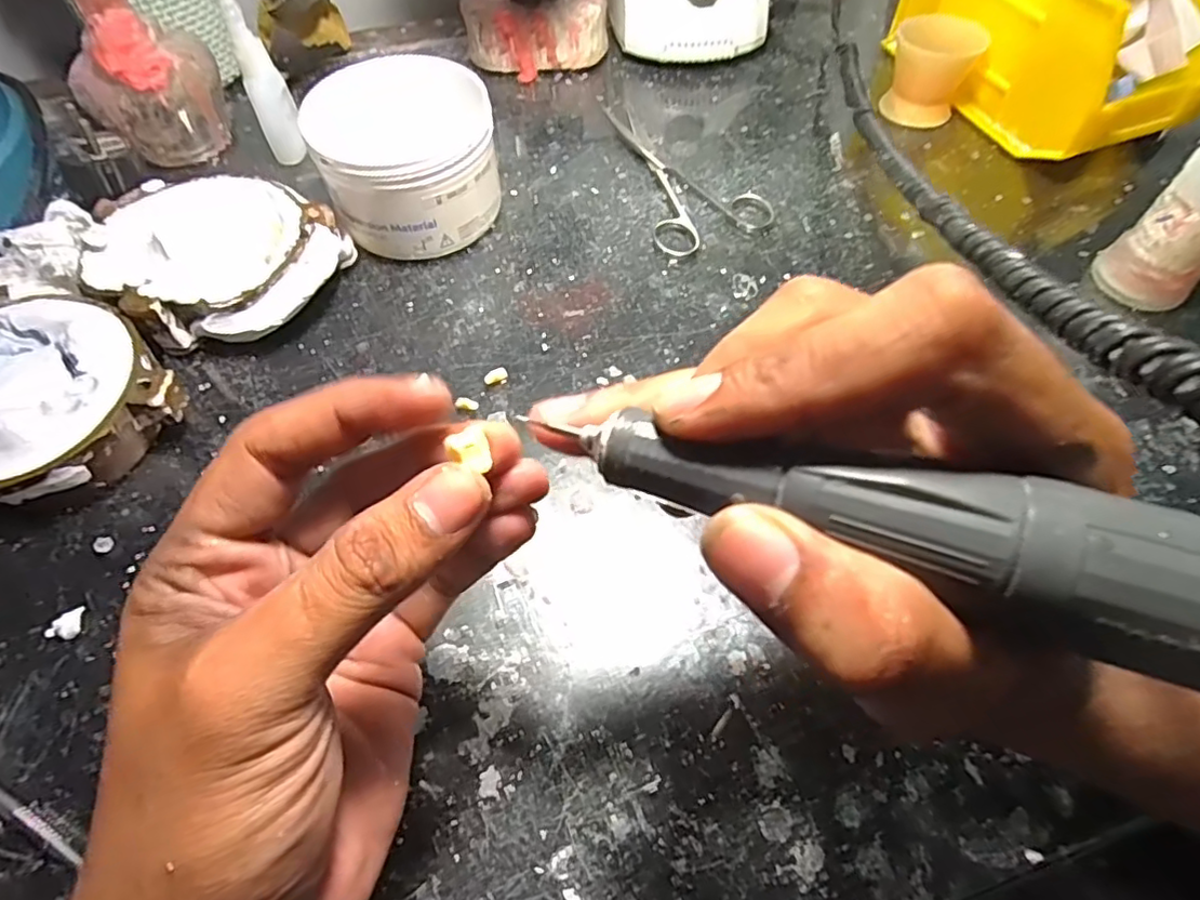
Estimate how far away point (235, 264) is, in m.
0.298
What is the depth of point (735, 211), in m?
0.380
